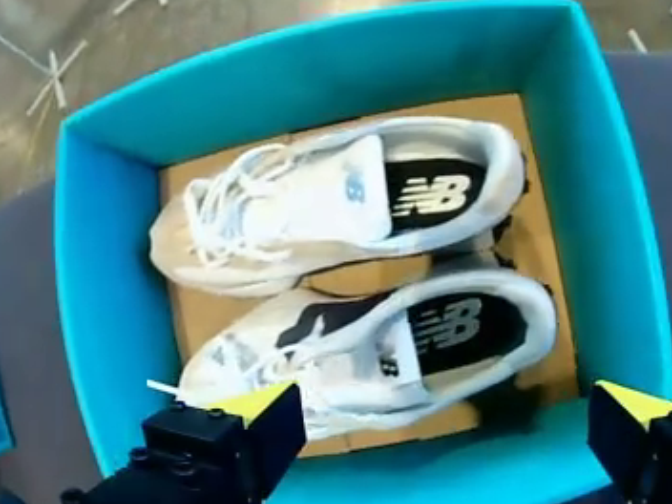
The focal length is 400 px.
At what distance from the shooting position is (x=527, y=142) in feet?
1.025

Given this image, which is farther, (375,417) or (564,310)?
(564,310)

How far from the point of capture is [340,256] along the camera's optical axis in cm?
23.7

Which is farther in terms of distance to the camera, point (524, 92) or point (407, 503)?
point (524, 92)

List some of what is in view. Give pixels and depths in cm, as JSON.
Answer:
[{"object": "shoebox", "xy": [613, 212], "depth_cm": 19.7}]

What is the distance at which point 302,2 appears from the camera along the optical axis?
1.226m

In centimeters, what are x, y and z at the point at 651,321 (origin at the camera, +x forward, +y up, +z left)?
(17.0, -4.2, -17.2)

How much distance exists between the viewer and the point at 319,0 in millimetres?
1216

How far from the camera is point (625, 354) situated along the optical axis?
20.5cm

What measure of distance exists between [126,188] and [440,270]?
27.4 cm

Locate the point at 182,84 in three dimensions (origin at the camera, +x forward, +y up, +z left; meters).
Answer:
(0.240, 0.107, 0.109)

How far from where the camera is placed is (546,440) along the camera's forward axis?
9.35 inches

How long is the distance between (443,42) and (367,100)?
0.285ft

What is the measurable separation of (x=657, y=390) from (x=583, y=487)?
0.240 feet

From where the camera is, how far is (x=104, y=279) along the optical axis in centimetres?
27.6

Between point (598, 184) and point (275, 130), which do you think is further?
point (275, 130)

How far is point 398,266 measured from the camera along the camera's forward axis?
32.6 cm

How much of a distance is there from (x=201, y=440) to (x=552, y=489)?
0.648 ft
